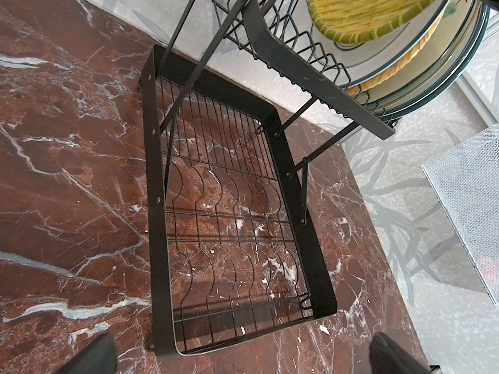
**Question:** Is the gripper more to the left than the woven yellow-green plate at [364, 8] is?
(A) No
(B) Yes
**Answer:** B

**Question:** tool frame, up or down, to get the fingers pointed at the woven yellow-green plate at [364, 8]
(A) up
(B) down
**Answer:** A

